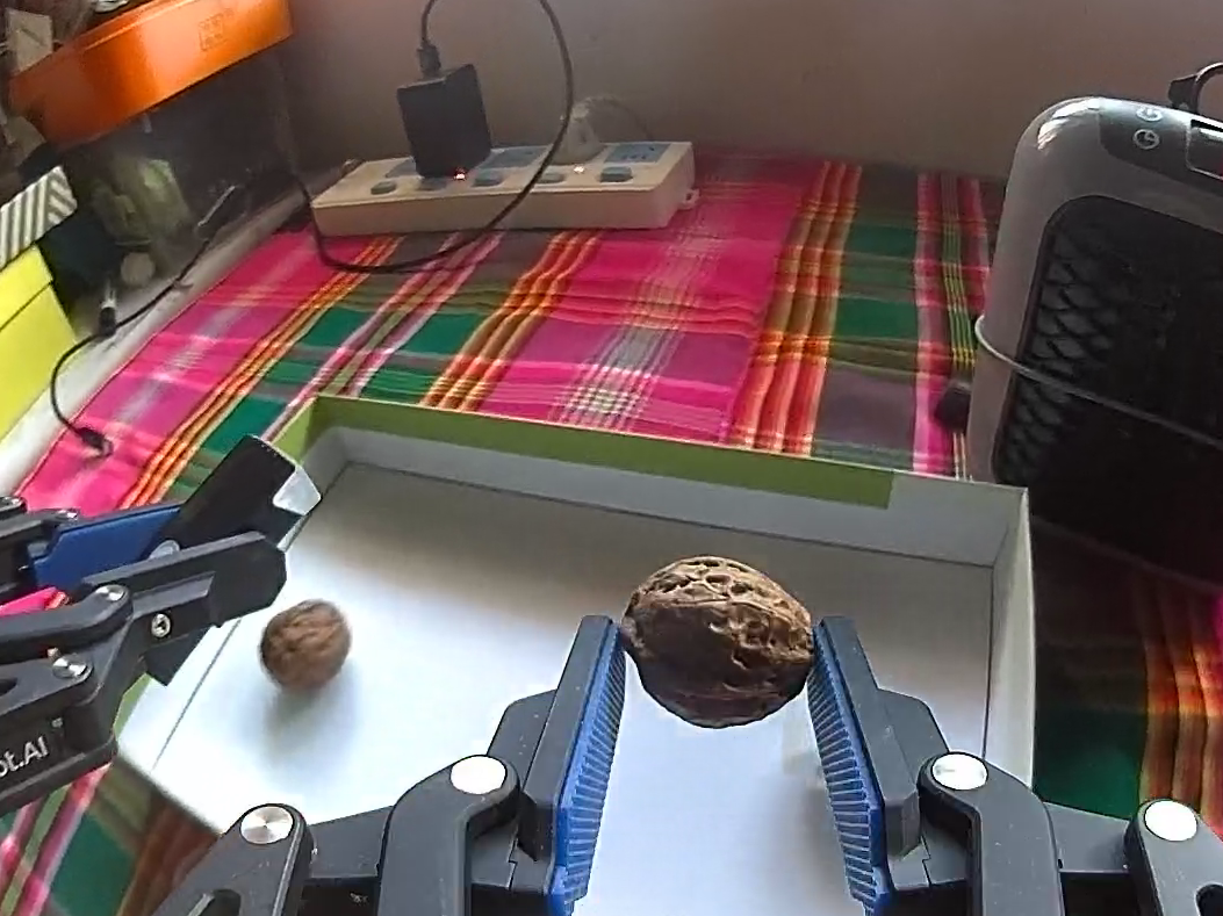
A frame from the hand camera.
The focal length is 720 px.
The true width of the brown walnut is 2.8 cm.
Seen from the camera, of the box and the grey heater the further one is the box.
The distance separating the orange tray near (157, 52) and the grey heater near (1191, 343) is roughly 58.5 cm.
